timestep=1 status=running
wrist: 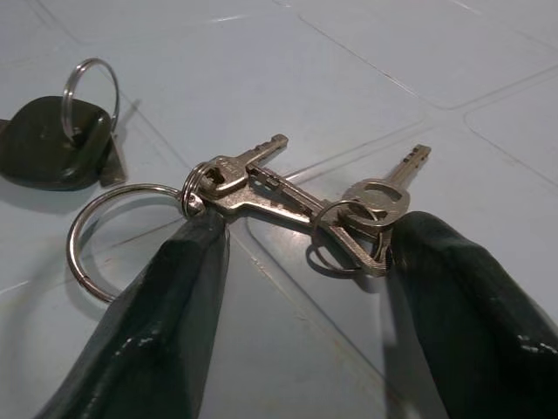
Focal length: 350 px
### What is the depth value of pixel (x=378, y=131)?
5.5 inches.

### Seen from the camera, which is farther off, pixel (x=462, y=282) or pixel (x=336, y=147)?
Pixel (x=336, y=147).

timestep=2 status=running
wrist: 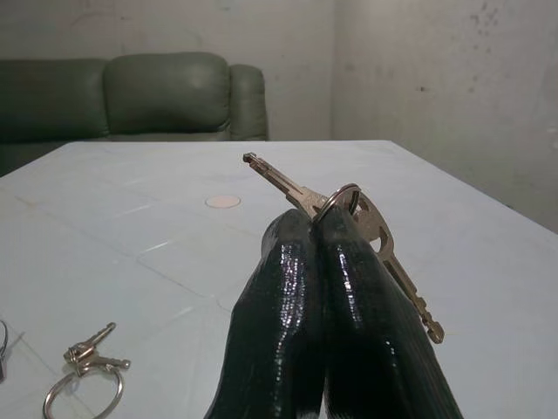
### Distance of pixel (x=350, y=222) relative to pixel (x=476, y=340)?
8.1 inches.

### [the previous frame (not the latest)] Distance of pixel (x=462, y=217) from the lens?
4.6 inches.

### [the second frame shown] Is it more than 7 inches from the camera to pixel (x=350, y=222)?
No.

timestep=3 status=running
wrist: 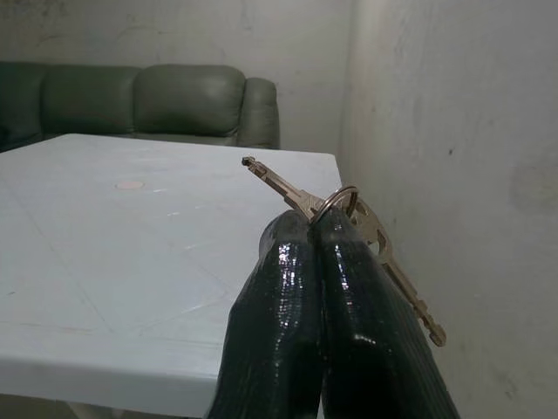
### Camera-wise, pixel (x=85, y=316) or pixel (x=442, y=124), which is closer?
Pixel (x=85, y=316).

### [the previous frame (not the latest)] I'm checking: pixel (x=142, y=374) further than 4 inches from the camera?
Yes.

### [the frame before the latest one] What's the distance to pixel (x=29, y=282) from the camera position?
11.9 inches.

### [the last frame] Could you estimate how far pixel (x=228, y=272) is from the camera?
14.1 inches.

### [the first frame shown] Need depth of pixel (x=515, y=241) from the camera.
4.4 inches.

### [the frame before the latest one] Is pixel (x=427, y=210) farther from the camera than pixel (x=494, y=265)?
Yes.

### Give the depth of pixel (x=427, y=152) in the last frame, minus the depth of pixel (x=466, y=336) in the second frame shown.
12.7 inches.

